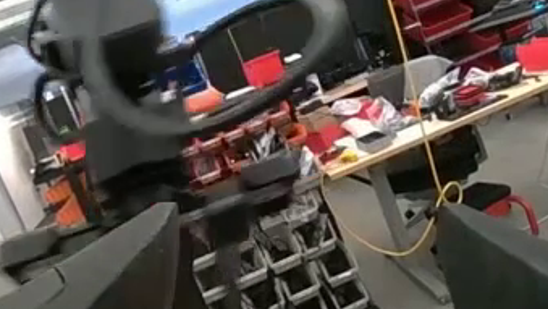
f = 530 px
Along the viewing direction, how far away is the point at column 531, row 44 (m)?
The point at column 531, row 44 is at a depth of 2.551m.
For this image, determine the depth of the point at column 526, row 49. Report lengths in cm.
The point at column 526, row 49 has a depth from the camera of 257.1cm.
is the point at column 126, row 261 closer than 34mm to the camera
No
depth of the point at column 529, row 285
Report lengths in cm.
The z-distance from the camera to the point at column 529, row 285 is 7.7cm.
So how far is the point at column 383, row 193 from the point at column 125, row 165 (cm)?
The 3D distance between the point at column 383, row 193 and the point at column 125, row 165 comes to 242.0cm.
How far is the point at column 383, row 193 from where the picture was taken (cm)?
The range from the camera to the point at column 383, row 193 is 263.0cm.
